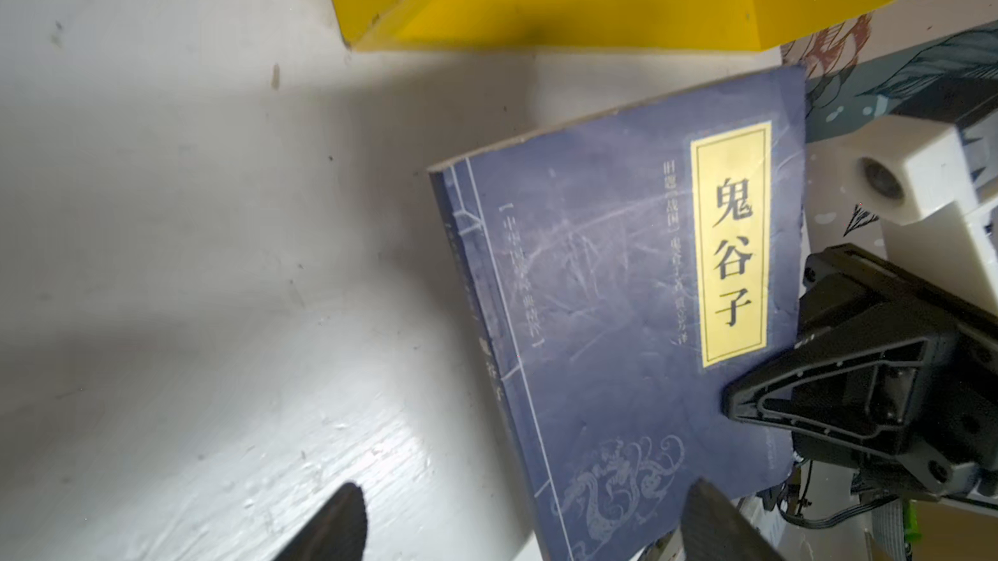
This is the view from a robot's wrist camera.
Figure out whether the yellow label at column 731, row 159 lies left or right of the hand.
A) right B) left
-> A
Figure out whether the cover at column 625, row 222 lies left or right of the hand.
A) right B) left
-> A
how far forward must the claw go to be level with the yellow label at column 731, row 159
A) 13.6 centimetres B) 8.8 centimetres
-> B
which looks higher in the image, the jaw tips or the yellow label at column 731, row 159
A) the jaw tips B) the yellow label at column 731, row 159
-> B
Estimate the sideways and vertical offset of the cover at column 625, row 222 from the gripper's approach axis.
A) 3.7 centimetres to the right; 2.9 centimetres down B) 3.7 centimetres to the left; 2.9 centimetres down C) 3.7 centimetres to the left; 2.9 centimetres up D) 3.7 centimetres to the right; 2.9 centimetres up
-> D
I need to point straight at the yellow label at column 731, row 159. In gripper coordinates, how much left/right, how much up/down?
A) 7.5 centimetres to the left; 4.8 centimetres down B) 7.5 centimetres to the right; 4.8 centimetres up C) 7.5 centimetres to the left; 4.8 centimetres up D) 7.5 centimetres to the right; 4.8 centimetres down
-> B
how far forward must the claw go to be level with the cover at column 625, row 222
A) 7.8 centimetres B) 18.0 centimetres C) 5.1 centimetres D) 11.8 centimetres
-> A
